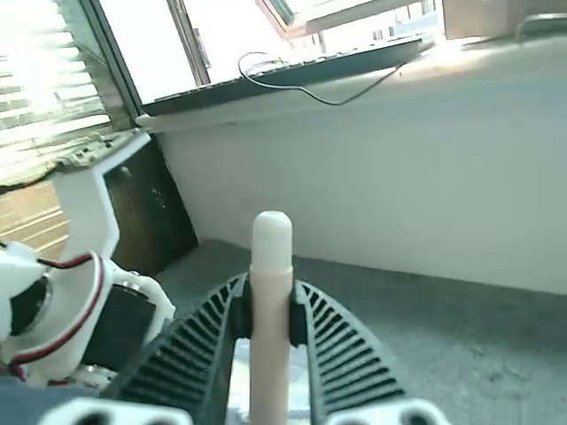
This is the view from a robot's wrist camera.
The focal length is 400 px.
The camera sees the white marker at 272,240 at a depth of 12cm.
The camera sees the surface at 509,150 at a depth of 42cm.
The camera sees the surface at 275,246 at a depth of 12cm.
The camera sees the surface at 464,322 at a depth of 46cm.
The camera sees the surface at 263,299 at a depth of 12cm.
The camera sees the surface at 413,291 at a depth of 53cm.
